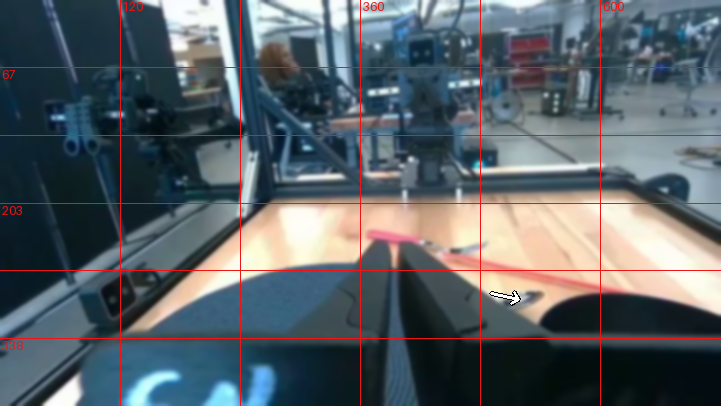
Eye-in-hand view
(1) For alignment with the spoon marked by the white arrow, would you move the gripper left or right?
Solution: right
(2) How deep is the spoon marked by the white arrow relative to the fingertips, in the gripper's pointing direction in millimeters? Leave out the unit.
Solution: 264
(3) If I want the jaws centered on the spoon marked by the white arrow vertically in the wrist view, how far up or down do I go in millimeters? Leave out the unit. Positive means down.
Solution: 201
